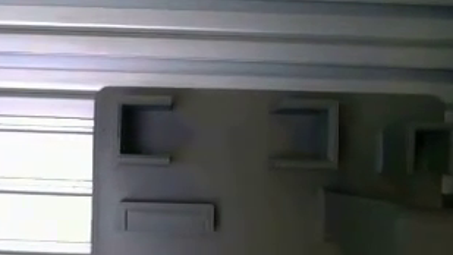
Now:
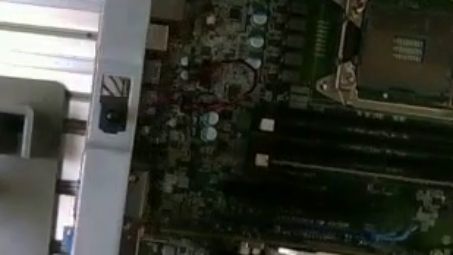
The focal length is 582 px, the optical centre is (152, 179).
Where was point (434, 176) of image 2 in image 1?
out of view
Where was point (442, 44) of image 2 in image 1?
out of view
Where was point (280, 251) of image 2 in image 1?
out of view
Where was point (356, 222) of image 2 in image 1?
out of view
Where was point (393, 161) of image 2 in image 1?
out of view
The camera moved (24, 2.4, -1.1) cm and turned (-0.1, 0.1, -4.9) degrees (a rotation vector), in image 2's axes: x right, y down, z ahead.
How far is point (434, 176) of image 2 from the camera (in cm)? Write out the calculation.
Same point in image 1: out of view, so can't triangulate
Depth by eye ≈ 35.0 cm
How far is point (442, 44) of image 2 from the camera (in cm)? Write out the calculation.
Same point in image 1: out of view, so can't triangulate
Depth by eye ≈ 34.6 cm
